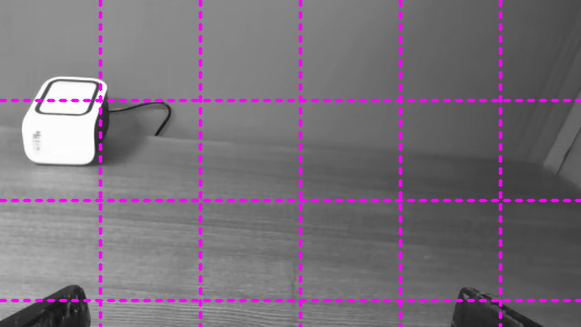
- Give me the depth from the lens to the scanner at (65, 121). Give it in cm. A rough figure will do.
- about 47 centimetres
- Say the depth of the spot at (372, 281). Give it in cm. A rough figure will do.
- about 37 centimetres
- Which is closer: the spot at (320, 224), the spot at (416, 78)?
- the spot at (320, 224)
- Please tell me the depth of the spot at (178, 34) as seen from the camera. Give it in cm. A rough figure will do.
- about 56 centimetres
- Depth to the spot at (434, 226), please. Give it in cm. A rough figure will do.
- about 47 centimetres
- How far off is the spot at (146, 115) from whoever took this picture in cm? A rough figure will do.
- about 61 centimetres
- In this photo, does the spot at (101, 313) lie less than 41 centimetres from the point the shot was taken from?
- yes
